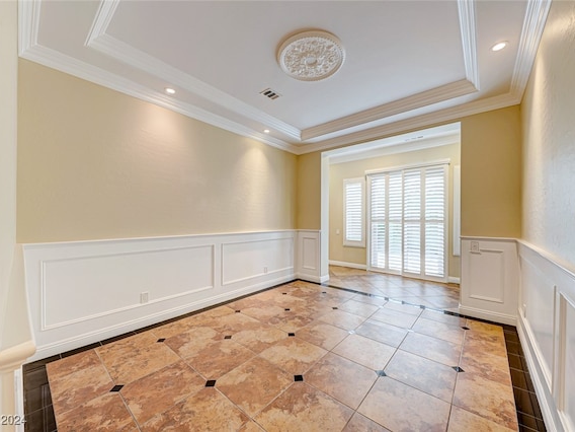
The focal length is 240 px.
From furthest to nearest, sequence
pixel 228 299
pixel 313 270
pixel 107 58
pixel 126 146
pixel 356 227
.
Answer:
pixel 356 227 > pixel 313 270 > pixel 228 299 > pixel 126 146 > pixel 107 58

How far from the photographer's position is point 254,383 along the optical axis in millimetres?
1897

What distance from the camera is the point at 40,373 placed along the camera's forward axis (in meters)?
2.04

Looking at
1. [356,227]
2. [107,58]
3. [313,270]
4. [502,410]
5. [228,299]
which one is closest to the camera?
[502,410]

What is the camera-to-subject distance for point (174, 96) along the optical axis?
3.03 meters

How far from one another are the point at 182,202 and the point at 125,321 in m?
1.52

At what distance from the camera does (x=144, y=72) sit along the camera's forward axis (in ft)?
8.28

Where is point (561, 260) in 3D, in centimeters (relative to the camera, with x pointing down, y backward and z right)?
(26, -139, 163)

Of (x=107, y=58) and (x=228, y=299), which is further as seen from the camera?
(x=228, y=299)

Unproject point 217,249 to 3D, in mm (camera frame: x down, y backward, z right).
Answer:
(509, -3661, -1047)

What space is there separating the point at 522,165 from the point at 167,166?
423cm

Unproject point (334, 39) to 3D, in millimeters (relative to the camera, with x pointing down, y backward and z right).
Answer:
(-1576, -2150, 424)

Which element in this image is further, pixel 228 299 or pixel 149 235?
pixel 228 299

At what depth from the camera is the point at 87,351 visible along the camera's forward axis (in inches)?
93.3

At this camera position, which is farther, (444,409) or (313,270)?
(313,270)

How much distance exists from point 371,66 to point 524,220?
2.36 meters

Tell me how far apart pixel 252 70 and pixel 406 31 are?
4.97 ft

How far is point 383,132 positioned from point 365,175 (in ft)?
6.23

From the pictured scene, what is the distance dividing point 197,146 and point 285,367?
2926 millimetres

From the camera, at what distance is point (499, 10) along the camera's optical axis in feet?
5.83

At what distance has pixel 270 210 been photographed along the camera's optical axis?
4592 mm

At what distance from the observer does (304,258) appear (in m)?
5.00

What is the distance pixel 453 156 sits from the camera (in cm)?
453
